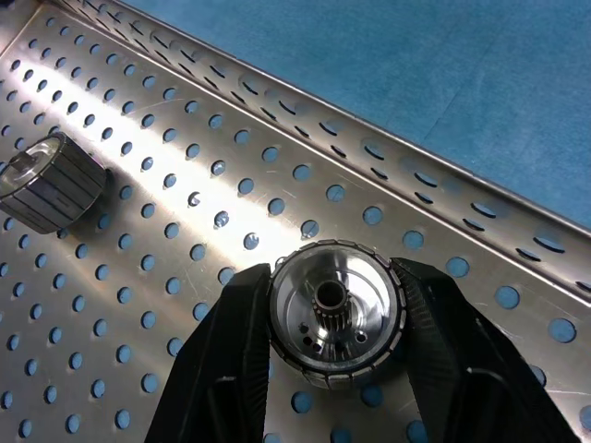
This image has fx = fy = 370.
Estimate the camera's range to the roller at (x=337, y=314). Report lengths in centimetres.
9 centimeters

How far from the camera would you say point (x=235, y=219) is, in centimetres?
15 centimeters

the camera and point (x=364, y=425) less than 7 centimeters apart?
no

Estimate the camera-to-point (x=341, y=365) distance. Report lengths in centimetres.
9 centimeters

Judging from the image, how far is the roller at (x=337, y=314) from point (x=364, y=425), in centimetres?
4 centimeters

